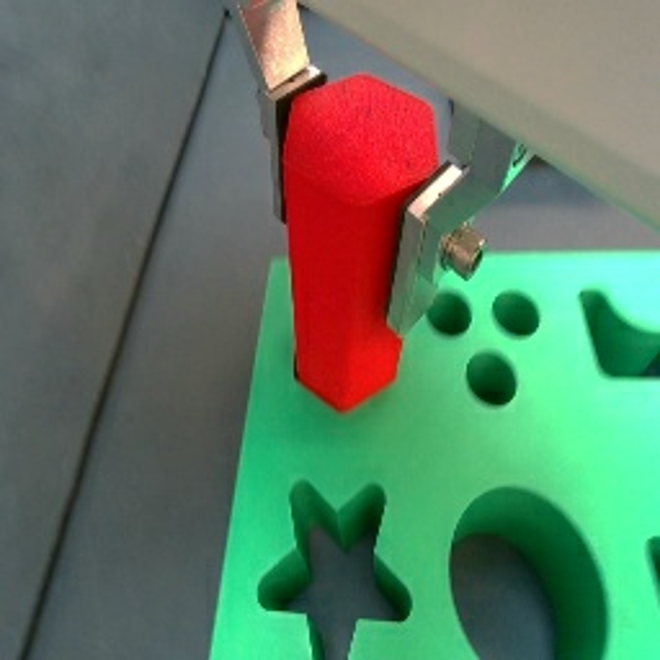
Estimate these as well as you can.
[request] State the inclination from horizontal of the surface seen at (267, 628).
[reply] around 1°
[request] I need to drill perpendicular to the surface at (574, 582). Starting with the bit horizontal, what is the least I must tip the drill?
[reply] around 3°
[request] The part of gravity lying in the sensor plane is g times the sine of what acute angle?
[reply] around 36°
